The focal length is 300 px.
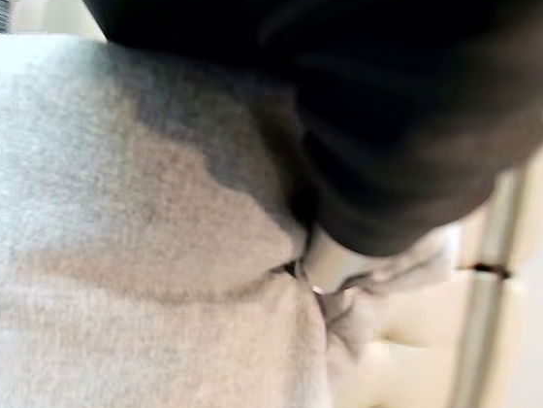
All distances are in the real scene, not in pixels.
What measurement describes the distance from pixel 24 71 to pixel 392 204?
0.098 m

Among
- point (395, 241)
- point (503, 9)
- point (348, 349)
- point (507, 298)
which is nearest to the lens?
point (503, 9)

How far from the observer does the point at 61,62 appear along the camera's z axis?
8.3 centimetres

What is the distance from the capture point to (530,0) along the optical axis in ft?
0.127

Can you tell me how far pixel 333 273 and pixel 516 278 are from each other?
0.884 m

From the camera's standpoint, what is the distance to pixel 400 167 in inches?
2.16

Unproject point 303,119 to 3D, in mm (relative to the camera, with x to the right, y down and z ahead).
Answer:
(7, -20, 71)

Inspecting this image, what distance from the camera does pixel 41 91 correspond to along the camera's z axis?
0.271ft

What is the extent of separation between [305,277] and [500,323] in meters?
0.909

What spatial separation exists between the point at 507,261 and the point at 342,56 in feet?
2.989

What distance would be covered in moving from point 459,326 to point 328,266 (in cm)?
86.8

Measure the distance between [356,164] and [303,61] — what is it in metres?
0.023

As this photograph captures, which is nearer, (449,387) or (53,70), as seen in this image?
(53,70)

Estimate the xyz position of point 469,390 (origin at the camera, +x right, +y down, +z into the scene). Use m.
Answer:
(0.535, 0.503, 0.793)

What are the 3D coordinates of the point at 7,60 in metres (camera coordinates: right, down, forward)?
(-0.070, -0.038, 0.081)

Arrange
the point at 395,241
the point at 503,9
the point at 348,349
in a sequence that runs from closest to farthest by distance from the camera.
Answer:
the point at 503,9, the point at 395,241, the point at 348,349

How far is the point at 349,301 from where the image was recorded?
10.4 centimetres

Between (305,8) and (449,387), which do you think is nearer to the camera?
(305,8)

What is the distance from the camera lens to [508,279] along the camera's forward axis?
0.745 metres

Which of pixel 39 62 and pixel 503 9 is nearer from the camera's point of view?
pixel 503 9

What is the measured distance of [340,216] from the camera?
0.072 meters

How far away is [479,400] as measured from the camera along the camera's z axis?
30.49 inches

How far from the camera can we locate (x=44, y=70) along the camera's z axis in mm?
82
